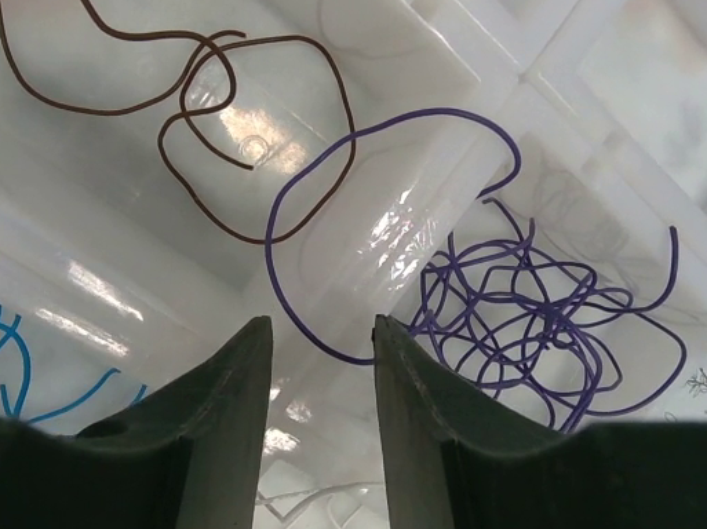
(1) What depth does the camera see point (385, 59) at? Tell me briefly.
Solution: Along the camera's viewing axis, point (385, 59) is 17.2 centimeters out.
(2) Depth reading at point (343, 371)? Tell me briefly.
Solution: Point (343, 371) lies at roughly 16.0 centimeters from the camera.
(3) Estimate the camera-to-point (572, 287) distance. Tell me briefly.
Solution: The camera sees point (572, 287) at a depth of 26.2 centimeters.
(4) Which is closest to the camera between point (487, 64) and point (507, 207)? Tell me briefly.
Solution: Depth-wise, of point (487, 64) and point (507, 207), the nearer is point (487, 64).
